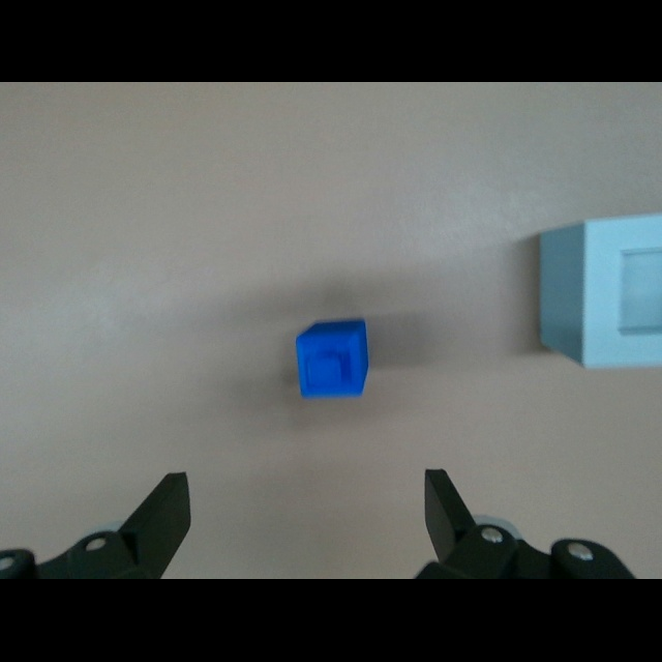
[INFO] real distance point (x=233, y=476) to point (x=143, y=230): 245 mm
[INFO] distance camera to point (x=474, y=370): 335 mm
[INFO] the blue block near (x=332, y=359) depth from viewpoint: 277 mm
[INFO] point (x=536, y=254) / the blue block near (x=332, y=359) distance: 183 mm
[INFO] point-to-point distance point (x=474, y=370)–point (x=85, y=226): 373 mm
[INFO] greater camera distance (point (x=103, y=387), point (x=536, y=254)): point (x=103, y=387)
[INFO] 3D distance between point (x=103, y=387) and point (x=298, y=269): 230 mm
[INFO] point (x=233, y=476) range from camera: 385 mm
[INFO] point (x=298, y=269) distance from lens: 343 mm
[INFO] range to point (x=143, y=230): 358 mm
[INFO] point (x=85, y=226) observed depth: 365 mm
